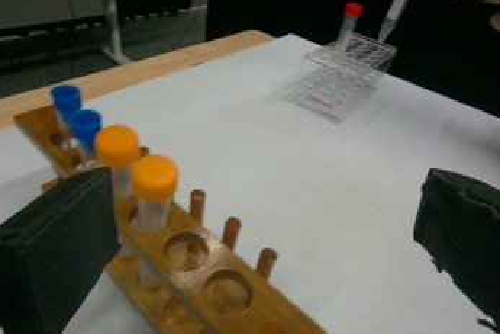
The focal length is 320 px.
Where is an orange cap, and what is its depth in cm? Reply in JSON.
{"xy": [118, 148], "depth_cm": 15.1}
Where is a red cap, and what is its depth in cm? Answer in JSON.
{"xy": [354, 9], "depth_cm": 42.8}
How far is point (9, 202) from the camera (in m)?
0.269
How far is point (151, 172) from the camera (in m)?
0.142
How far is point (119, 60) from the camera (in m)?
1.746
